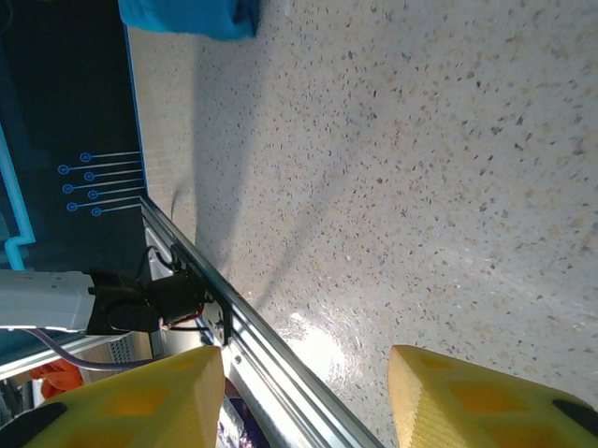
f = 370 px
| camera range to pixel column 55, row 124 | 636 millimeters. |
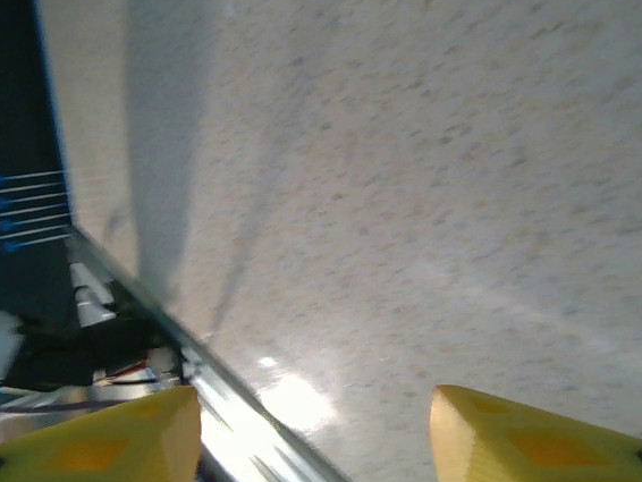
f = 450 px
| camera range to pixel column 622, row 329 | 151 millimeters. |
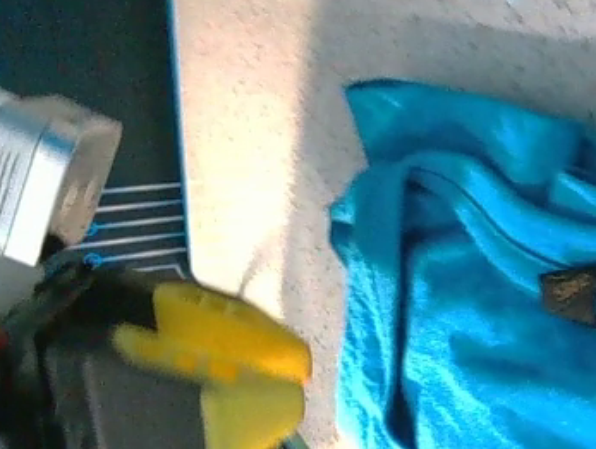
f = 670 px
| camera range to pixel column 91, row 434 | 203 millimeters. |
